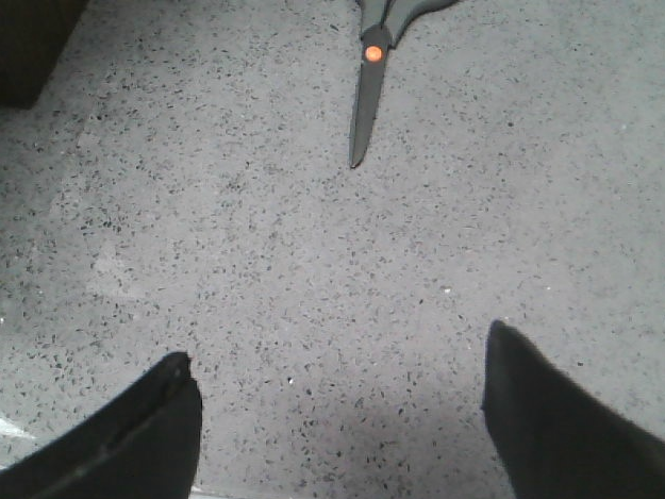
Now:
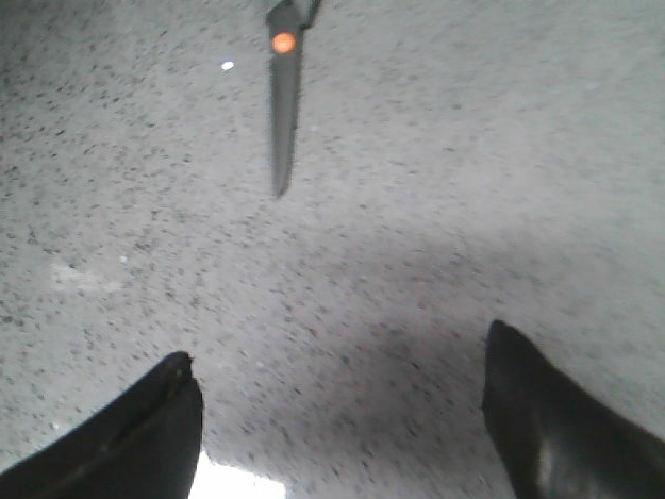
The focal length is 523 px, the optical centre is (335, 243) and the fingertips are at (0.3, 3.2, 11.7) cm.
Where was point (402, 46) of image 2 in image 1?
[468, 74]
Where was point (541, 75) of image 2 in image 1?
[582, 111]
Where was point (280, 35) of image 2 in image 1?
[371, 47]
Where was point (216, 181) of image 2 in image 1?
[303, 148]
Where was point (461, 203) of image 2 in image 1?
[509, 196]
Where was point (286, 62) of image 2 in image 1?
[373, 68]
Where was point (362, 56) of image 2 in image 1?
[434, 76]
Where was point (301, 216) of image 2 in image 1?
[371, 184]
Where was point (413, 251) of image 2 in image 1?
[464, 227]
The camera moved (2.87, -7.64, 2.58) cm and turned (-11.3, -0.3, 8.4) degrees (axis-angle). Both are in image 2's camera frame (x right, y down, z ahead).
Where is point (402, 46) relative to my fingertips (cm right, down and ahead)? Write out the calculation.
In image 1: (468, 74)
Lens distortion: small
Without the rotation = (468, 74) rotated by (11.3, 0.3, -8.4) degrees = (447, -70)
Parallax in y = -70 - 46 = -116 px
Pixels from centre = -70 - 243 = -313 px
Depth = (focal length * move down - pixels from centre * move ahead) / parallax = (523 * (-7.64) - (-313) * 2.58) / (-116) = (-3995.72 - (-807.54)) / (-116) = -3188.18 / (-116) = 27.5 cm
Right of the camera = (x - centre x) * depth / focal length = (402 - 335) * 27.5 / 523 = 3.5 cm
Down from the camera = (y - centre y) * depth / focal length = (46 - 243) * 27.5 / 523 = -10.4 cm
From the fingertips = (right, down, depth) - fingertips = (3.5, -10.4, 27.5) - (0.3, 3.2, 11.7) = (3.2, -13.6, 15.8) cm
Between the fingers? no
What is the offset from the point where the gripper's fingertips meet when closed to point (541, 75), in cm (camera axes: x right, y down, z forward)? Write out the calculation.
In image 1: (582, 111)
Lens distortion: small
Without the rotation = (582, 111) rotated by (11.3, 0.3, -8.4) degrees = (574, -46)
Parallax in y = -46 - 75 = -121 px
Pixels from centre = -46 - 243 = -289 px
Depth = (focal length * move down - pixels from centre * move ahead) / parallax = (523 * (-7.64) - (-289) * 2.58) / (-121) = (-3995.72 - (-745.62)) / (-121) = -3250.1 / (-121) = 26.9 cm
Right of the camera = (x - centre x) * depth / focal length = (541 - 335) * 26.9 / 523 = 10.6 cm
Down from the camera = (y - centre y) * depth / focal length = (75 - 243) * 26.9 / 523 = -8.6 cm
From the fingertips = (right, down, depth) - fingertips = (10.6, -8.6, 26.9) - (0.3, 3.2, 11.7) = (10.3, -11.8, 15.2) cm
Between the fingers? no
